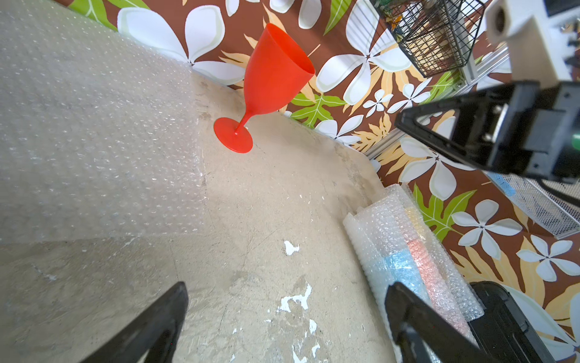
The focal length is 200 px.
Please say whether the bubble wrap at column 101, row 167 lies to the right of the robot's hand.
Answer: no
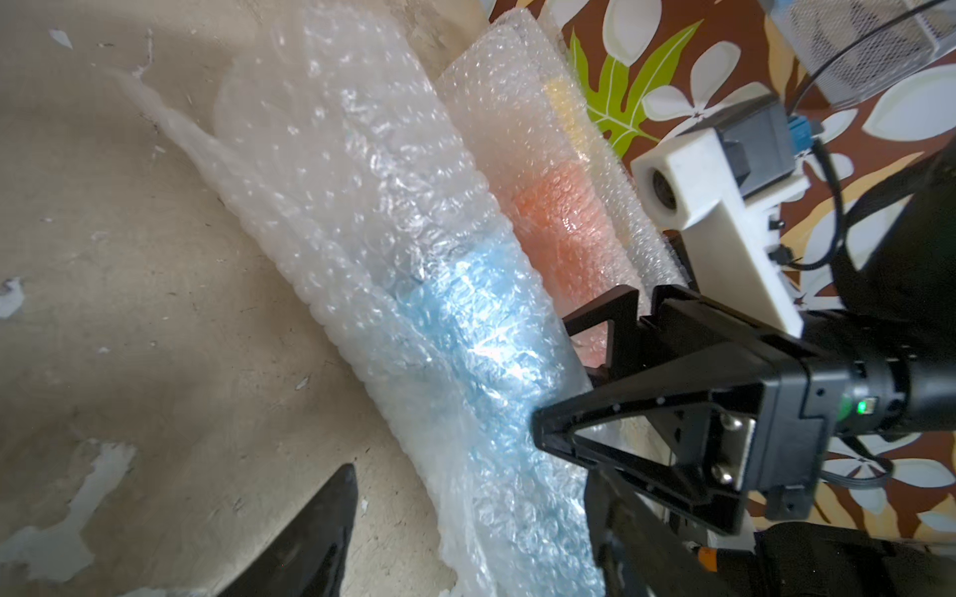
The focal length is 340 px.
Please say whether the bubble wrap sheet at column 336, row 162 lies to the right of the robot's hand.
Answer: no
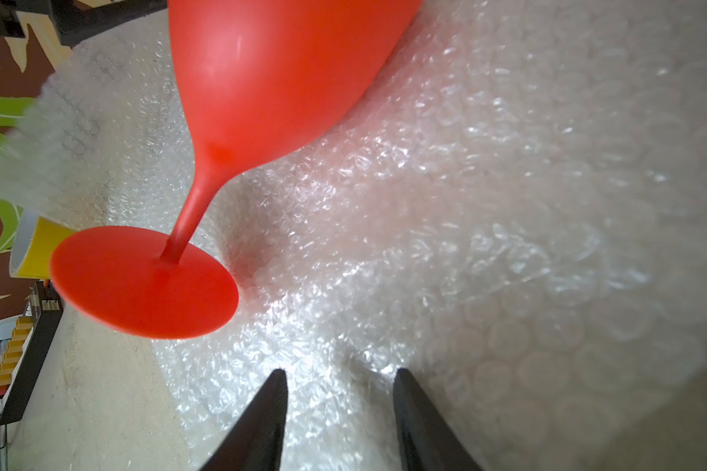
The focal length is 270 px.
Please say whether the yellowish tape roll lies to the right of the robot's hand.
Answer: no
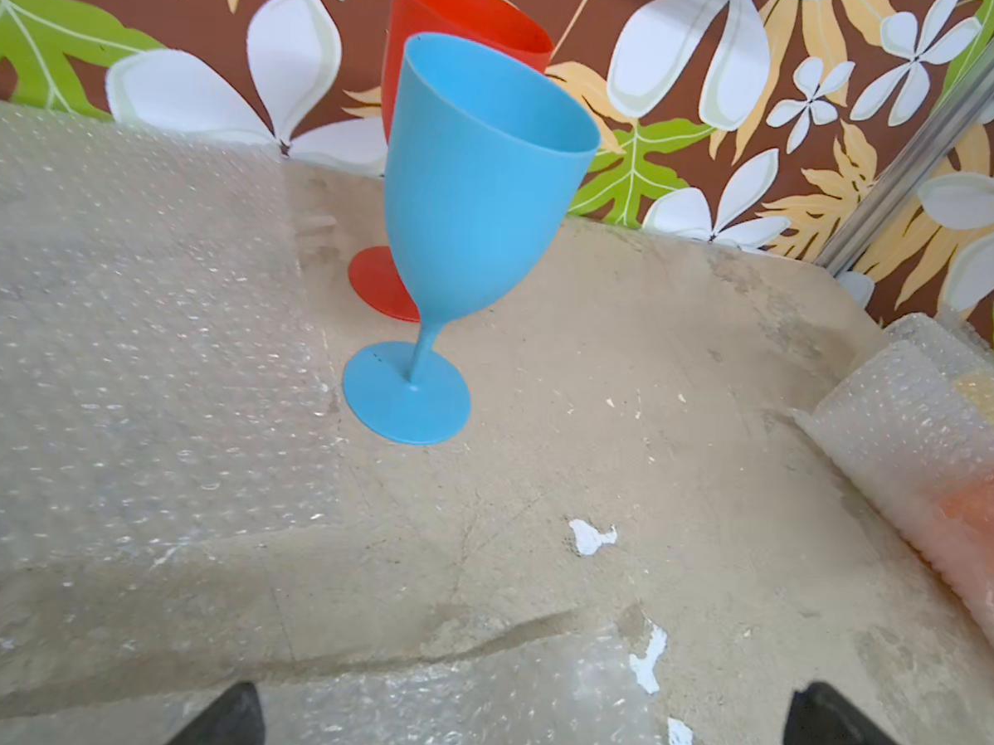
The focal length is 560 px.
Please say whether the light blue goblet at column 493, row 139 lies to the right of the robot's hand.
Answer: no
